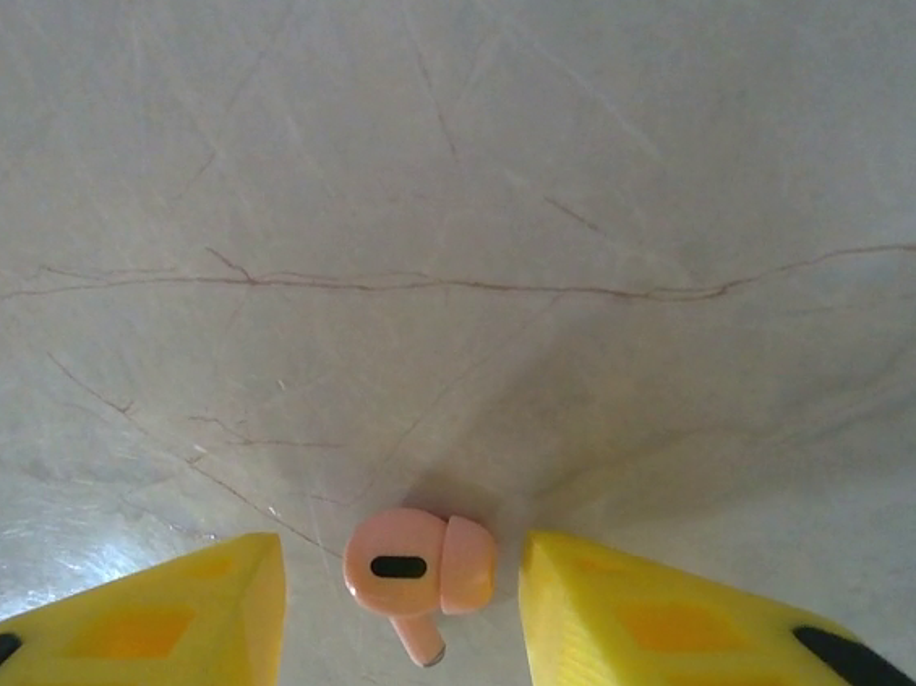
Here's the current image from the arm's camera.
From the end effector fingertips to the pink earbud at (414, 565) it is 0.3 centimetres.
